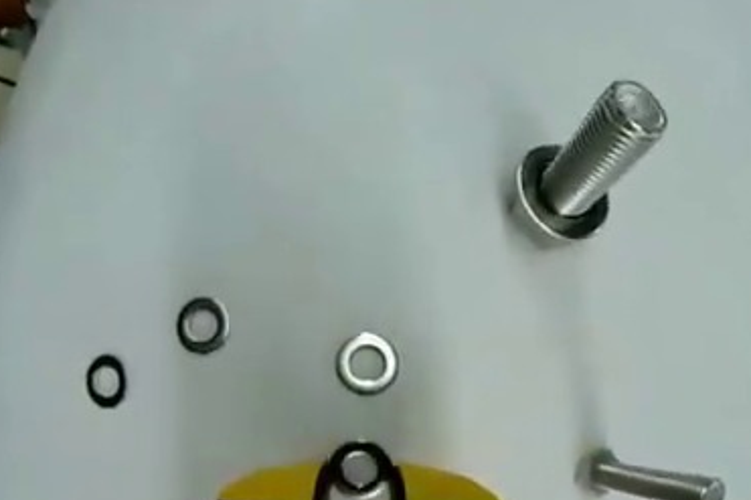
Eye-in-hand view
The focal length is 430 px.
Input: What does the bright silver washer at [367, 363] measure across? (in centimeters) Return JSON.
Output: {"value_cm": 2.0}
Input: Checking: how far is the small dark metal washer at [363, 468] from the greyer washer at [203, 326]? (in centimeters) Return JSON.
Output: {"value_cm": 6.9}
